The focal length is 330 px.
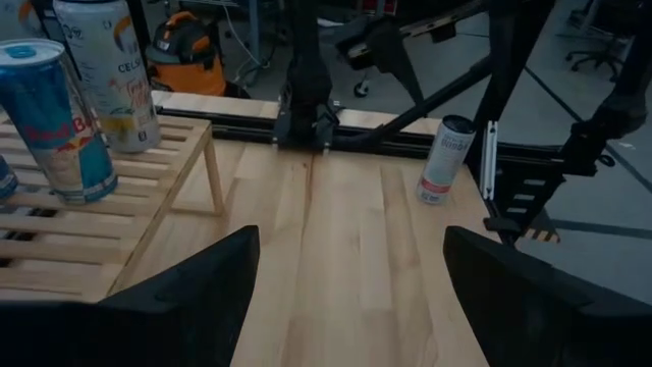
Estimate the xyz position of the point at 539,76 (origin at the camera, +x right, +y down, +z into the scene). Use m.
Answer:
(2.394, -1.246, 3.705)

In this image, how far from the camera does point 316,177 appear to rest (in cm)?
63.6

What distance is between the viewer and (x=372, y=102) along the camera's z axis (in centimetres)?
279.9

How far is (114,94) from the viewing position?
0.322 meters

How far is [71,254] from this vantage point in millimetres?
269

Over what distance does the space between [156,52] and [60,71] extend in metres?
2.137

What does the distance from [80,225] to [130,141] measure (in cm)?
11.0

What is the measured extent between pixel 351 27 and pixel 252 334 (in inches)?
14.08

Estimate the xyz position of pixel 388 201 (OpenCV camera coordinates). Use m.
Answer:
(0.110, 0.026, 0.605)

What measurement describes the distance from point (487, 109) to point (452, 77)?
10.119ft

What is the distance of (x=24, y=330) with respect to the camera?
35mm

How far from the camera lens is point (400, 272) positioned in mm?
490

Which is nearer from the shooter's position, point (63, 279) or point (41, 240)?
point (63, 279)

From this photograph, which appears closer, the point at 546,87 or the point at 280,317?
the point at 280,317

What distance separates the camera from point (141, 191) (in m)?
0.331

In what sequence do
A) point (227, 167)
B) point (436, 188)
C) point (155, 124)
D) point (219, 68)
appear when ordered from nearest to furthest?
point (155, 124) < point (436, 188) < point (227, 167) < point (219, 68)

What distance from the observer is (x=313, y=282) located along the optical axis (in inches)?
18.25
